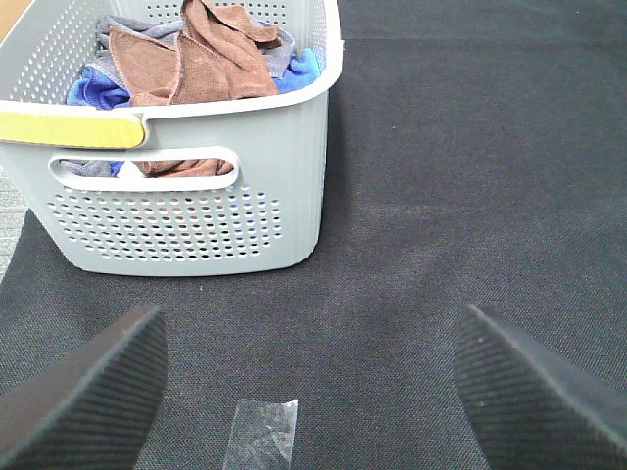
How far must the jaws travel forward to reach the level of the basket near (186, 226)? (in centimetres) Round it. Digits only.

24

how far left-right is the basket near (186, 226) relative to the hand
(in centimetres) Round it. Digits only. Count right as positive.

-9

